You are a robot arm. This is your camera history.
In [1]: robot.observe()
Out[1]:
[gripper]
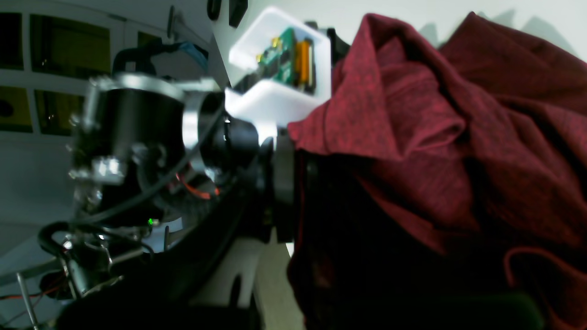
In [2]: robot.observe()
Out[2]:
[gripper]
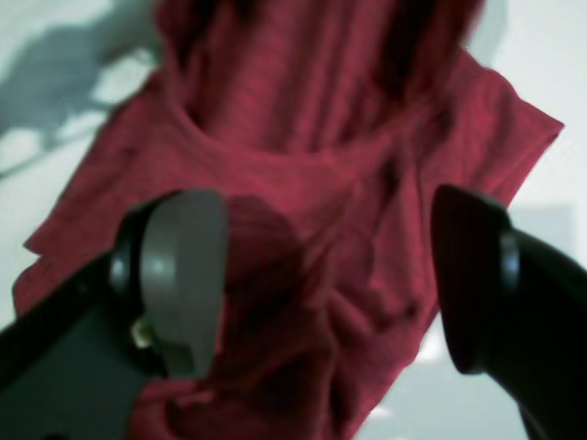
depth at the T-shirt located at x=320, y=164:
21.7 centimetres
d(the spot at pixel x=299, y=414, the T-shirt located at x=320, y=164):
11.6 centimetres
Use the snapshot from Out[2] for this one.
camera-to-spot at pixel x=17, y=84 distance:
28.7 centimetres
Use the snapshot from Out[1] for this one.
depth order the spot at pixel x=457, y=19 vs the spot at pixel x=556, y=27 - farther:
the spot at pixel x=457, y=19
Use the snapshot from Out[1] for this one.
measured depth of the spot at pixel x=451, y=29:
19.1 centimetres
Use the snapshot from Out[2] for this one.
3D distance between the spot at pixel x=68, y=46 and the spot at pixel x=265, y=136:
15.1 centimetres
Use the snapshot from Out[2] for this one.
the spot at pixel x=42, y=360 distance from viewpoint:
6.3 centimetres
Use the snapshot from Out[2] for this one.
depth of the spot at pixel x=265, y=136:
22.6 centimetres
